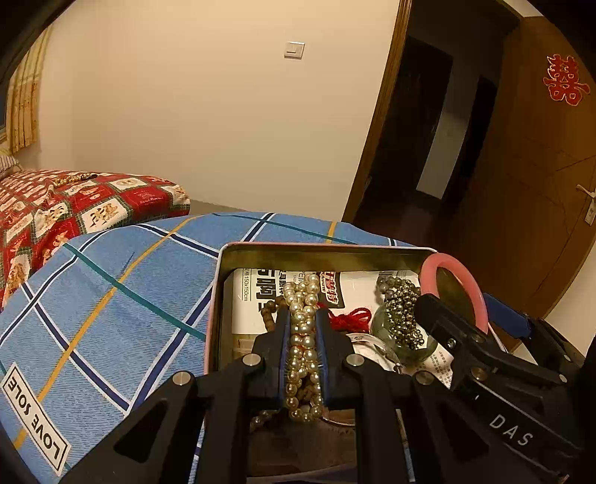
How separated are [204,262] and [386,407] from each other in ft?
0.620

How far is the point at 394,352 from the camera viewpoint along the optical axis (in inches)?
5.69

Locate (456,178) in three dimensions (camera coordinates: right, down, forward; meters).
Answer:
(2.057, -1.045, 2.397)

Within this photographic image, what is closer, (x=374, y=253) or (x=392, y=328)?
(x=392, y=328)

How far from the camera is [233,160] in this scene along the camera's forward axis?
3.737 feet

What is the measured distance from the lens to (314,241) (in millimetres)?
249

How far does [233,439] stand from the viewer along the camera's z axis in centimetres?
4.3

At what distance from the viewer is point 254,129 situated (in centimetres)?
103.1

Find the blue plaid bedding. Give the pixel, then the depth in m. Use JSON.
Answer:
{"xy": [112, 298], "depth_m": 0.142}

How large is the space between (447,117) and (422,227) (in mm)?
1512

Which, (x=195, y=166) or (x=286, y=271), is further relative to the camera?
(x=195, y=166)

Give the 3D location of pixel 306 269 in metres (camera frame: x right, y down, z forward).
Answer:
(0.005, 0.011, 0.197)

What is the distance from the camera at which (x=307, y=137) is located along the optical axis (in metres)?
1.037

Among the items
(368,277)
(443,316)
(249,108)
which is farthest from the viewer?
(249,108)

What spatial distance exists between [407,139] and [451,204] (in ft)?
3.569

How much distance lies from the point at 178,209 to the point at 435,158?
2.946 metres

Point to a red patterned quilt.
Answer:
[56,209]

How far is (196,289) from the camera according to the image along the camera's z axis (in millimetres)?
176

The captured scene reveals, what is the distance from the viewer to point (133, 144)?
42.16 inches
